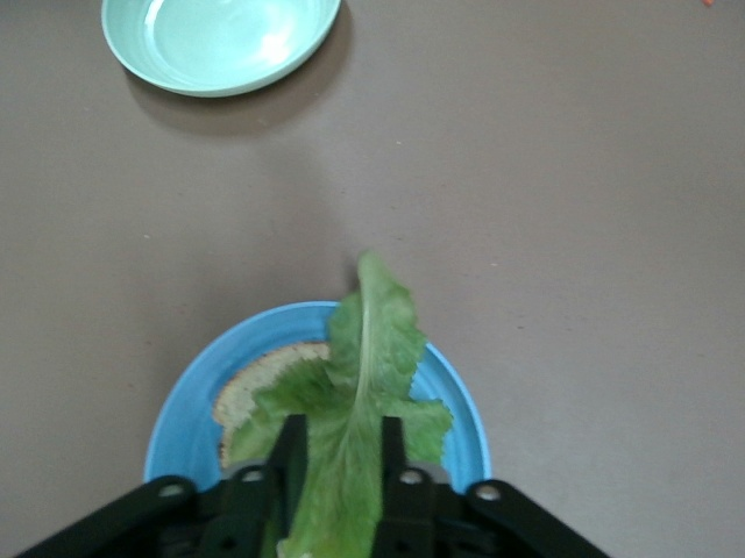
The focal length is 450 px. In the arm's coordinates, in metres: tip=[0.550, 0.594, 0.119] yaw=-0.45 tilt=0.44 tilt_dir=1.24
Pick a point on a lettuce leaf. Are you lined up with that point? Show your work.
Lettuce leaf: at (360, 395)
Where the gripper would land: (363, 439)
Error right in the picture ≈ -0.001 m
Error up in the picture ≈ 0.024 m
Picture right, in the arm's axes = (cos(yaw), sin(yaw)) = (cos(-0.45), sin(-0.45)) = (0.900, -0.435)
Picture up, in the arm's axes = (-sin(yaw), cos(yaw)) = (0.435, 0.900)
Move = error right * picture right + error up * picture up = -0.001 * (0.900, -0.435) + 0.024 * (0.435, 0.900) = (0.010, 0.022) m
Goal = tip + move = (0.550, 0.594) + (0.010, 0.022) = (0.560, 0.616) m
Length of the move = sqrt(0.010^2 + 0.022^2) = 0.024 m
Lined up (within 0.02 m)? 0.024 >= 0.02, so no
